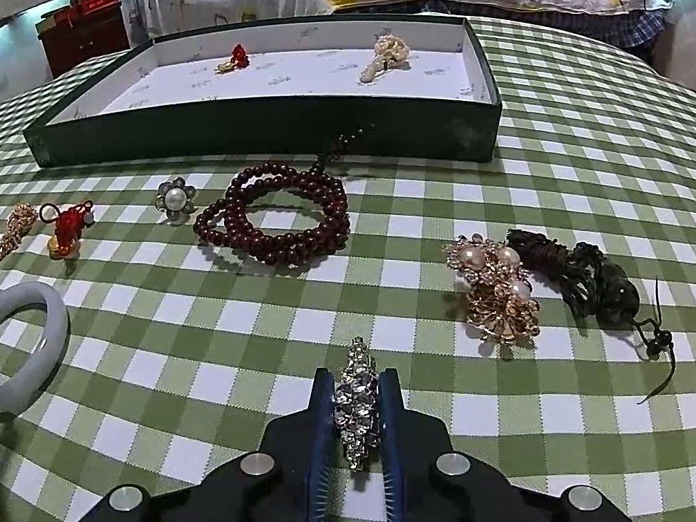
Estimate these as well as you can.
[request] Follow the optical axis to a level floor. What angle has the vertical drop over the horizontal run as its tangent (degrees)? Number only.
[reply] 45
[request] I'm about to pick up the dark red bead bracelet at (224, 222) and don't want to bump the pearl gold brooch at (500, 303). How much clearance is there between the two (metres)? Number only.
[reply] 0.042
